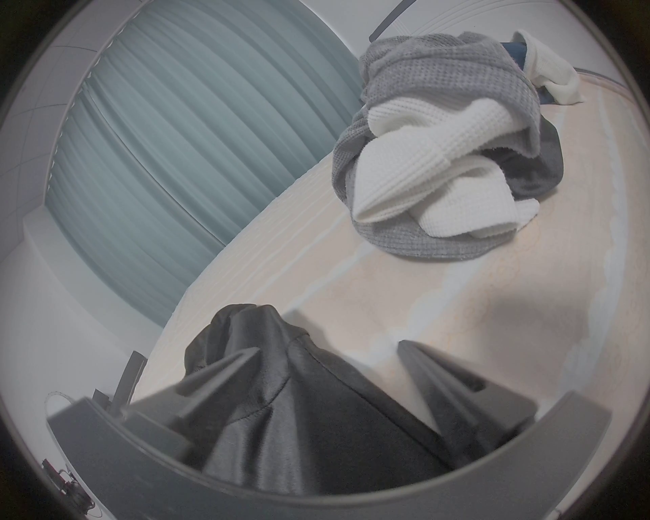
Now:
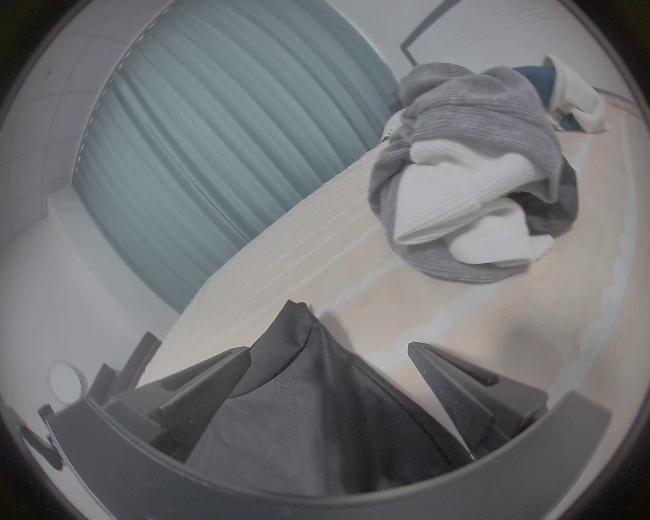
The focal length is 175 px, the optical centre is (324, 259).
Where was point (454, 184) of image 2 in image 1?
[415, 143]
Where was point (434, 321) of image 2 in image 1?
[411, 309]
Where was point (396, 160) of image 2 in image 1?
[358, 139]
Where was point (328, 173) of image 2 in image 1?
[301, 169]
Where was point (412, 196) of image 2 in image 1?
[370, 166]
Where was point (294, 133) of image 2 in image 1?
[265, 132]
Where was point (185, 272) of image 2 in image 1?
[165, 284]
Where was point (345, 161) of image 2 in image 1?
[317, 156]
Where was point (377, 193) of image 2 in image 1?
[342, 176]
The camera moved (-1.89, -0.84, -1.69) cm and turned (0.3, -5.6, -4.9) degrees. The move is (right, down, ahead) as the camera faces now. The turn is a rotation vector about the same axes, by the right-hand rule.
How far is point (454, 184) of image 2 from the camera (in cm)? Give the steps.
In image 1: (415, 143)
Lens distortion: too large to triangulate
Estimated depth ≈ 8.1 cm
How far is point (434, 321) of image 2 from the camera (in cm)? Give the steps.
In image 1: (411, 309)
Lens distortion: too large to triangulate
Estimated depth ≈ 9.9 cm
